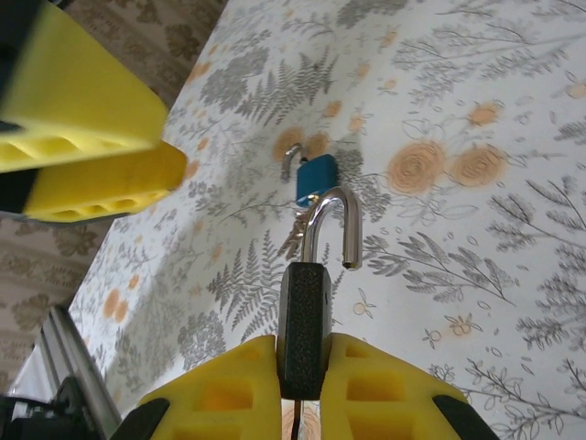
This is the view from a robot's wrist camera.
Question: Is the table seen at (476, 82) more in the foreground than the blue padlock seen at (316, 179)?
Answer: yes

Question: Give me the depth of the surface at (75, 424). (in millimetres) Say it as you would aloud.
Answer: three hundred ninety millimetres

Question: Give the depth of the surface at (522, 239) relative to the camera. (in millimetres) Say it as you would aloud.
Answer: one hundred eighty-eight millimetres

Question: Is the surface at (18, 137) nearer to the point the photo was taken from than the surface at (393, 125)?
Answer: yes

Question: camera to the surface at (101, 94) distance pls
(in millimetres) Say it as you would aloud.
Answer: ninety-seven millimetres

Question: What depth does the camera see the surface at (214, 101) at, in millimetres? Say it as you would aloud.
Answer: five hundred twenty millimetres

